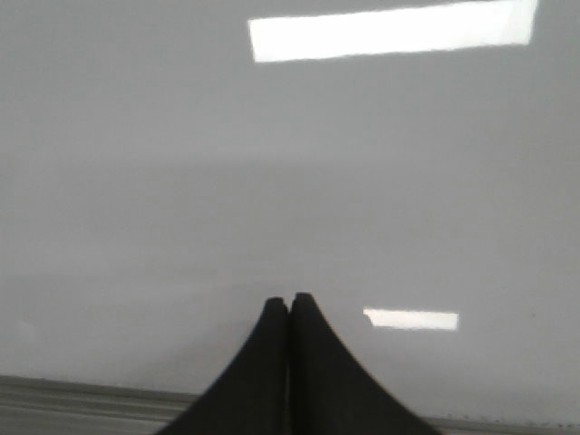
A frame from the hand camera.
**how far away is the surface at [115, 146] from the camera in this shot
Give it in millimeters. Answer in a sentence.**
Relative to the camera, the surface at [115, 146] sits at a depth of 168 mm.

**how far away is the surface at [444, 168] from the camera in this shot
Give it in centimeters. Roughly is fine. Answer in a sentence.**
The surface at [444, 168] sits 16 cm from the camera.

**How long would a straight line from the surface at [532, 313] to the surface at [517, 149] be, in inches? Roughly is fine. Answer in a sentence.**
In the real scene, the surface at [532, 313] and the surface at [517, 149] are separated by 2 in, point to point.

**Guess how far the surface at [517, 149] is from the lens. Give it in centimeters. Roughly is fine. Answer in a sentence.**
From where the picture was taken, the surface at [517, 149] is about 16 cm away.

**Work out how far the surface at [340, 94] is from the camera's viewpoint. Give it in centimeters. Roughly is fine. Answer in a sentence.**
The range from the camera to the surface at [340, 94] is 16 cm.

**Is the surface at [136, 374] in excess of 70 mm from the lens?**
yes

